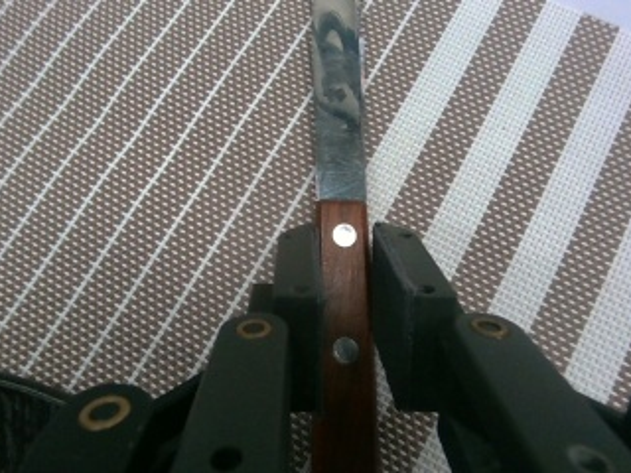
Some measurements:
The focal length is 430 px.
sensor-to-spot at (x=18, y=221) distance	4.6 inches.
depth order the striped placemat at (x=85, y=148) vs the knife at (x=342, y=186) - farther	The striped placemat.
the spot at (x=127, y=251) or the spot at (x=215, y=389) in front	The spot at (x=215, y=389).
lens-to-spot at (x=411, y=52) distance	5.1 inches.
Euclidean the spot at (x=119, y=107)–the knife at (x=342, y=186)	3.0 inches.
range to the spot at (x=204, y=316)	4.4 inches.
the spot at (x=590, y=237) observed depth	4.5 inches.
